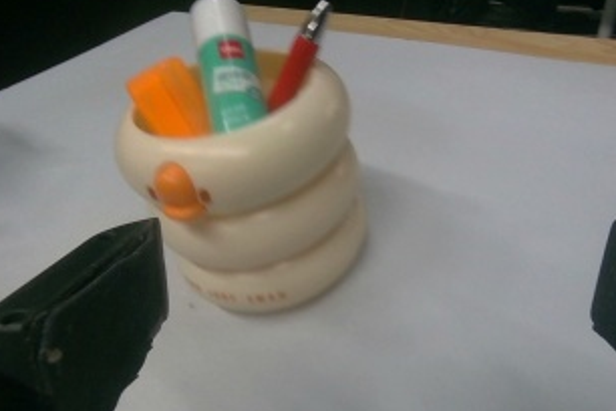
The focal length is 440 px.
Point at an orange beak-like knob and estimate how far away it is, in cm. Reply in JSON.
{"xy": [176, 192], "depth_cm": 15.5}
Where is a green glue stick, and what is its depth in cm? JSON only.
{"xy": [220, 25], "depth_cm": 18.7}
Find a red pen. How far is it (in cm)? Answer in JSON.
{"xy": [306, 45], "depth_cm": 17.9}
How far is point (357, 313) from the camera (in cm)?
21.0
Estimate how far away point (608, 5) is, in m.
1.393
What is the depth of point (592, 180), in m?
0.251
